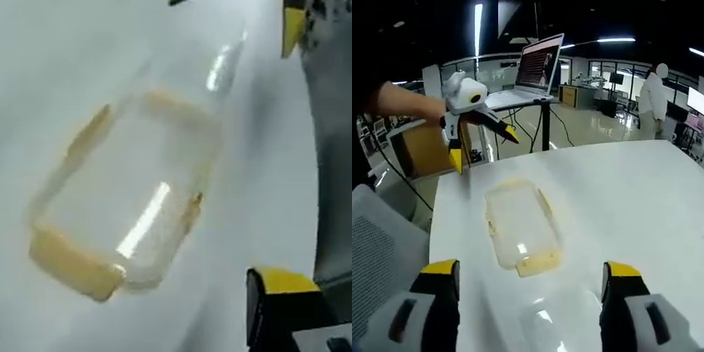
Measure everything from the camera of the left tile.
Q1. What's the camera's distance to the point at (57, 194)?
A1. It's roughly 0.213m from the lens.

Q2. How far does the camera sit from the point at (222, 178)?
A2. 0.271m.

Q3. The point at (148, 65) — depth?
A3. Approximately 0.360m.

Q4. What's farther from the viewpoint: the point at (22, 48) or the point at (148, 349)?
A4. The point at (22, 48) is further.

